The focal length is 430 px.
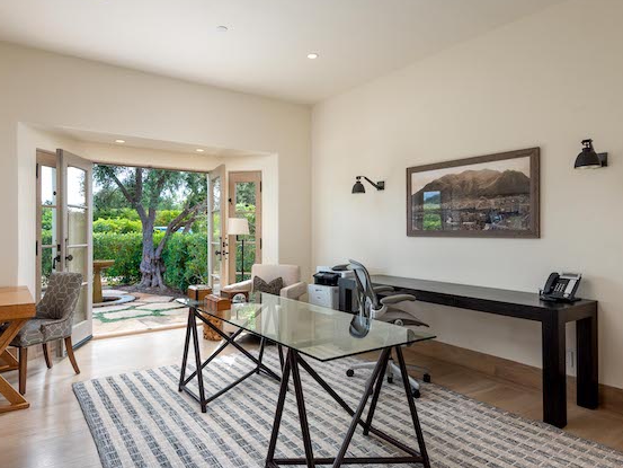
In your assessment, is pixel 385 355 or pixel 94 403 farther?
pixel 94 403

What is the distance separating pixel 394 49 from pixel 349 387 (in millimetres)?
3092

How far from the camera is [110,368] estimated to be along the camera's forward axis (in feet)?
12.5

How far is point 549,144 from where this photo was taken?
11.3ft

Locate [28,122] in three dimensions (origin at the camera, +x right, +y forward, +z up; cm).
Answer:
(-264, 395, 104)

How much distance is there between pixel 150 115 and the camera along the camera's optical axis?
4.64 m

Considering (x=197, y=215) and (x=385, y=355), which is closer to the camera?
(x=385, y=355)

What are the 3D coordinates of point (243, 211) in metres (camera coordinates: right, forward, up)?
(-0.93, 5.89, 0.30)

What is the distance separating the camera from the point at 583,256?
325 centimetres

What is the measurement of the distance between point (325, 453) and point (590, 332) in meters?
2.10

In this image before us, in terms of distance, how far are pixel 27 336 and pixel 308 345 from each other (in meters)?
2.42

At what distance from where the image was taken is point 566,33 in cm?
335

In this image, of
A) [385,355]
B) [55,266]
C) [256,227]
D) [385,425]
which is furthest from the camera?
[256,227]

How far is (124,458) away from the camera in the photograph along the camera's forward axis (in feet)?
7.49

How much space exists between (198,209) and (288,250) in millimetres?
4839

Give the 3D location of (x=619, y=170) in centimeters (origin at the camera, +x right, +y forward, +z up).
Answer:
(211, 307, 43)

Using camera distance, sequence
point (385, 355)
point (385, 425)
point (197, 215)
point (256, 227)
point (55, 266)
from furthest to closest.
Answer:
1. point (197, 215)
2. point (256, 227)
3. point (55, 266)
4. point (385, 425)
5. point (385, 355)

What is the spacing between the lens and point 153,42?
3905mm

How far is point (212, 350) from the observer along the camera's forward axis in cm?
443

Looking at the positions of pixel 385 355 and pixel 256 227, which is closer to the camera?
pixel 385 355

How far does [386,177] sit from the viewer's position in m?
4.79

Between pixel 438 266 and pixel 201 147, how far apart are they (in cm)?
304

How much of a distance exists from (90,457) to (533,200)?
3.54 meters
